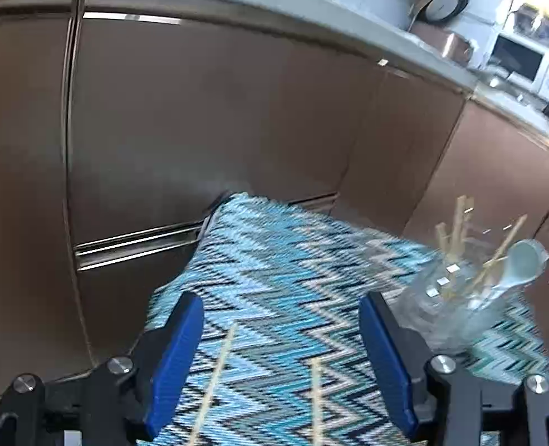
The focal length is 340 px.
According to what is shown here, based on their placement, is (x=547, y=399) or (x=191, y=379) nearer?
(x=547, y=399)

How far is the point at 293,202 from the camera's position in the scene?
683mm

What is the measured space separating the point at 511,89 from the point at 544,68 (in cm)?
43.7

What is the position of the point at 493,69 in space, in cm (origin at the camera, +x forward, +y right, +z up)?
(98.2, 81.2, 56.2)

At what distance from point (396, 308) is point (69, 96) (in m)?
0.438

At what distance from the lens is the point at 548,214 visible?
33.72 inches

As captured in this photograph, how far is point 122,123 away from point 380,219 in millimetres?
882

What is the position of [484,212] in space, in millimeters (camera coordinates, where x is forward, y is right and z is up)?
(1035, 734, 28)

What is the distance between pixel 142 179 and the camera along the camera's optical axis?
0.422 m

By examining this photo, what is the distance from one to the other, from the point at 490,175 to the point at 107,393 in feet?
4.014

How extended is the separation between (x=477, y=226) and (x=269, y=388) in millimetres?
1064

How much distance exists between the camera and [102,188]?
389 millimetres

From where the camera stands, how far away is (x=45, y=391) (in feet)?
0.229

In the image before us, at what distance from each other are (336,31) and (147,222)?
40.9 centimetres

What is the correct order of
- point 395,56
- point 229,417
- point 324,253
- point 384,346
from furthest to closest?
point 395,56
point 324,253
point 229,417
point 384,346

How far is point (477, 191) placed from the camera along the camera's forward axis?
3.416 ft

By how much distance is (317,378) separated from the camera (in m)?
0.322

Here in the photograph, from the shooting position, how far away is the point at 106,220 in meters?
0.421

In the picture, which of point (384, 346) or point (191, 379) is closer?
point (384, 346)

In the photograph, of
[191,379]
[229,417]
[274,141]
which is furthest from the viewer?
[274,141]

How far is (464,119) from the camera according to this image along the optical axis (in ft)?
3.348

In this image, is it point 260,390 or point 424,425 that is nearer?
point 424,425

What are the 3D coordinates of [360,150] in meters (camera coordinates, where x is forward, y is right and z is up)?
(0.729, 0.191, 0.161)
